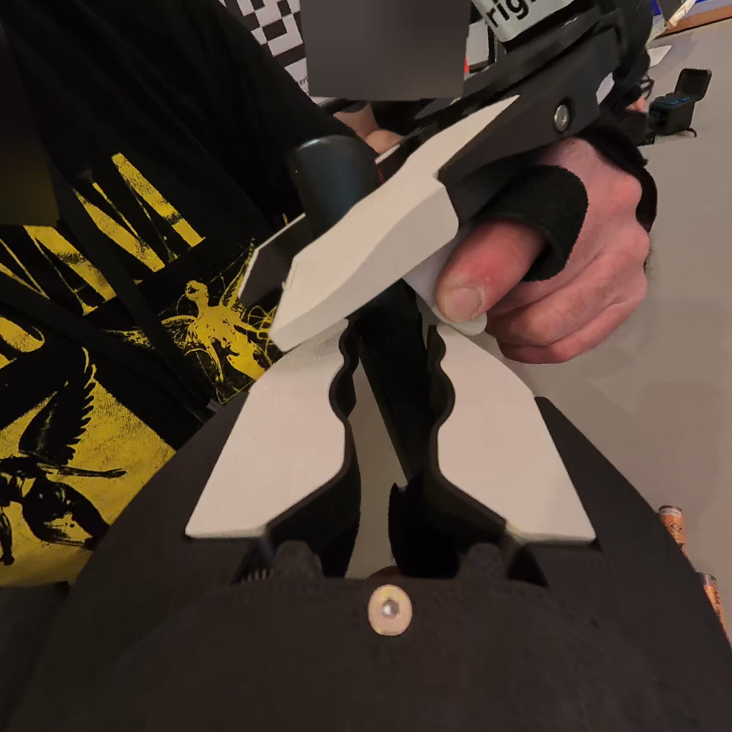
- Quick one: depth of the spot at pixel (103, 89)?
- I'd say 0.252 metres.
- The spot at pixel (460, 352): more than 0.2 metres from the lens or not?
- Nope.
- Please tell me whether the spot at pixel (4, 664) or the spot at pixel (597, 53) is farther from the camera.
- The spot at pixel (4, 664).
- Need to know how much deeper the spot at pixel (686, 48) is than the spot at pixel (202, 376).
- Roughly 0.694 metres.
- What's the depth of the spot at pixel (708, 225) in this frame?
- 0.338 metres or so.
